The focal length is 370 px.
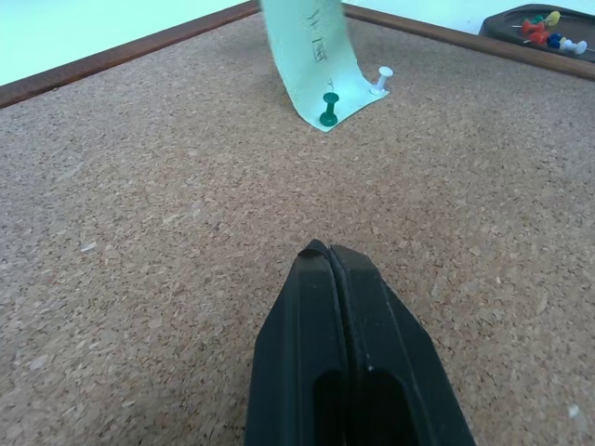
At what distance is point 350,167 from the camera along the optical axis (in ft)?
0.463

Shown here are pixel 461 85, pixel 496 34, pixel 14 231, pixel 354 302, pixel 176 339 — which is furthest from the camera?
pixel 496 34

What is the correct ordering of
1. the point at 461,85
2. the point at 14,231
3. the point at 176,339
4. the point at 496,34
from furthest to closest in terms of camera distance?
the point at 496,34 → the point at 461,85 → the point at 14,231 → the point at 176,339

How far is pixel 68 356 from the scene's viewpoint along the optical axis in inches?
3.52

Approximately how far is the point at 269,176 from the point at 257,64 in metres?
0.097

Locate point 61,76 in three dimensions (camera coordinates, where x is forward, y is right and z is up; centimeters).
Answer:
(18.7, -12.4, 7.8)

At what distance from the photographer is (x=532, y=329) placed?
97 mm

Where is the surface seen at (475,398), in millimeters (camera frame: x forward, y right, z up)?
(85, 41, -40)

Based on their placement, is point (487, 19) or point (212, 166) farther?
point (487, 19)

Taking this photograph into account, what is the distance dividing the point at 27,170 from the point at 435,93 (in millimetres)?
183

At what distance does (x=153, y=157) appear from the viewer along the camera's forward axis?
0.471 ft

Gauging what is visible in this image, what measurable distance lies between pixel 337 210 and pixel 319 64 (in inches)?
3.22

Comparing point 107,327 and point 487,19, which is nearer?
point 107,327

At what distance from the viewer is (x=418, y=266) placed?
11.0 cm

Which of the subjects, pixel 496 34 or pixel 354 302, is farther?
pixel 496 34

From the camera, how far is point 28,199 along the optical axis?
0.415 ft

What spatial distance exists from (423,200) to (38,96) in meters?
0.186

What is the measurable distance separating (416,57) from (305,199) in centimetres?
13.9

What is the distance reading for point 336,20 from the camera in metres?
0.167

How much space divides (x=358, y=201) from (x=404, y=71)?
11.0 cm

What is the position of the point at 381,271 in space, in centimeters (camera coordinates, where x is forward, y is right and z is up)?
(10.9, 2.4, -1.4)

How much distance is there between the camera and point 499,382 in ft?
0.286

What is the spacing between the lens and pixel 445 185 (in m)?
0.135
